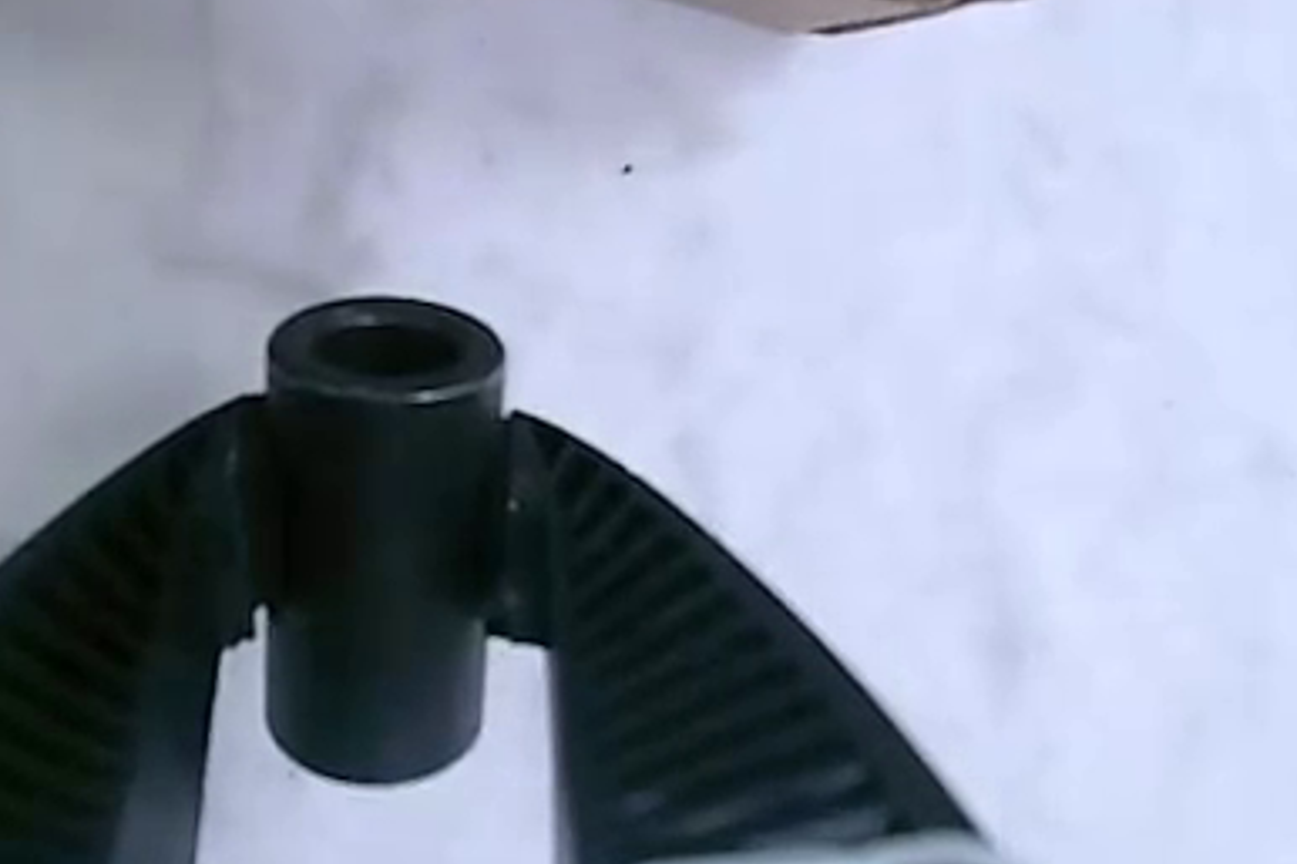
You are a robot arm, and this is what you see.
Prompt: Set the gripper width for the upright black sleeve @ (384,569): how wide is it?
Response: 21 millimeters

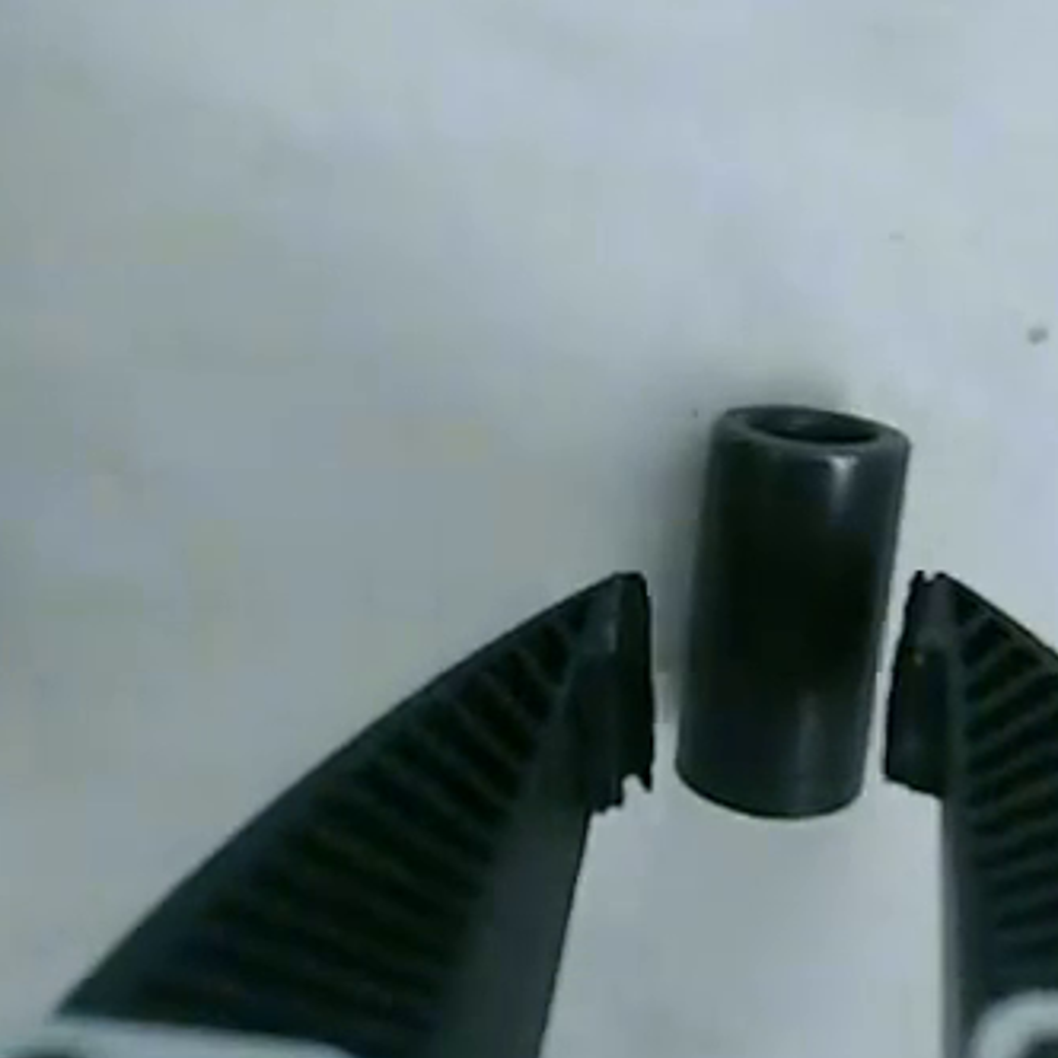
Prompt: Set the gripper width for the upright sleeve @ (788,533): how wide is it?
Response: 17 millimeters

